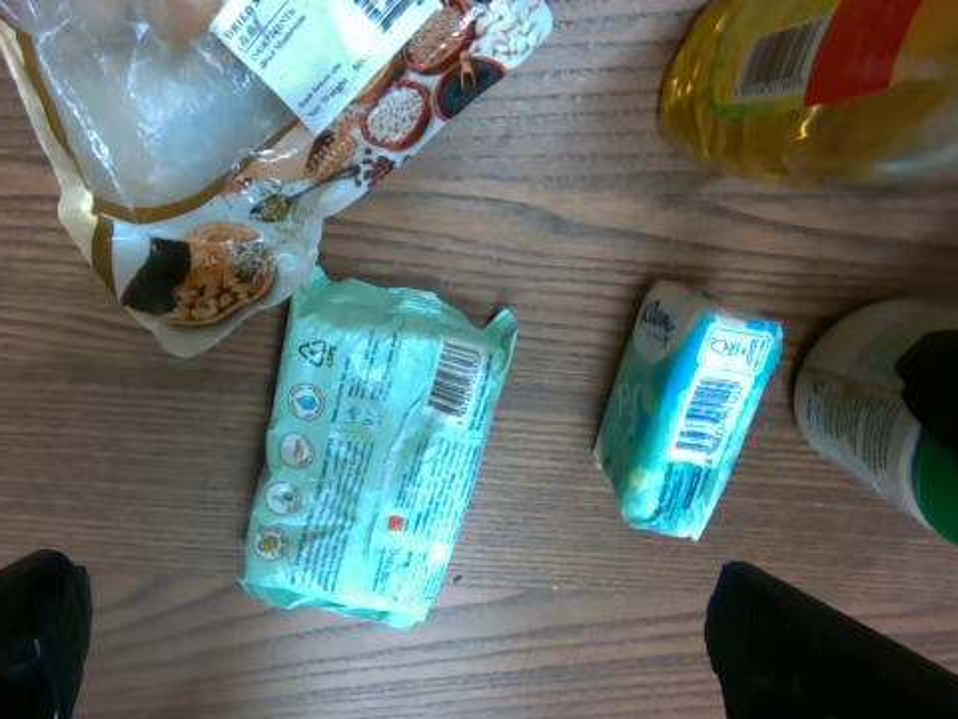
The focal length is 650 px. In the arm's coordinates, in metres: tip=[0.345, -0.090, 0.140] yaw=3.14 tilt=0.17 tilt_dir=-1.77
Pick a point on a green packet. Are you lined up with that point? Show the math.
Green packet: at (394, 370)
Where the gripper would land: (379, 354)
Offset right in the picture ≈ 0.005 m
Offset up in the picture ≈ -0.006 m
Picture right, in the arm's axes = (cos(yaw), sin(yaw)) = (cos(3.14), sin(3.14)) = (-1.000, 0.002)
Picture up, in the arm's axes = (-sin(yaw), cos(yaw)) = (-0.002, -1.000)
Move = offset right × picture right + offset up × picture up = 0.005 × (-1.000, 0.002) + (-0.006) × (-0.002, -1.000) = (-0.005, 0.006) m
New position = tip + move = (0.345, -0.090) + (-0.005, 0.006) = (0.340, -0.084) m
Length of the move = √((-0.005)² + 0.006²) = 0.008 m
Lined up (within 0.02 m)? 0.008 < 0.02, so yes
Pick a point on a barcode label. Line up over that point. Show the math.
Barcode label: at (460, 368)
Where the gripper would land: (379, 354)
Offset right in the picture ≈ 0.027 m
Offset up in the picture ≈ -0.005 m
Picture right, in the arm's axes = (cos(yaw), sin(yaw)) = (cos(3.14), sin(3.14)) = (-1.000, 0.002)
Picture up, in the arm's axes = (-sin(yaw), cos(yaw)) = (-0.002, -1.000)
Move = offset right × picture right + offset up × picture up = 0.027 × (-1.000, 0.002) + (-0.005) × (-0.002, -1.000) = (-0.027, 0.005) m
New position = tip + move = (0.345, -0.090) + (-0.027, 0.005) = (0.318, -0.085) m
Length of the move = √((-0.027)² + 0.005²) = 0.027 m
Lined up already (within 0.02 m)? 0.027 ≥ 0.02, so no
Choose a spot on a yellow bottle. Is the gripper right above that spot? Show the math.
Yellow bottle: at (855, 90)
Where the gripper would land: (379, 354)
Offset right in the picture ≈ 0.094 m
Offset up in the picture ≈ 0.075 m
Picture right, in the arm's axes = (cos(yaw), sin(yaw)) = (cos(3.14), sin(3.14)) = (-1.000, 0.002)
Picture up, in the arm's axes = (-sin(yaw), cos(yaw)) = (-0.002, -1.000)
Move = offset right × picture right + offset up × picture up = 0.094 × (-1.000, 0.002) + 0.075 × (-0.002, -1.000) = (-0.094, -0.075) m
New position = tip + move = (0.345, -0.090) + (-0.094, -0.075) = (0.251, -0.165) m
Length of the move = √((-0.094)² + (-0.075)²) = 0.120 m
Lined up (within 0.02 m)? 0.120 ≥ 0.02, so no
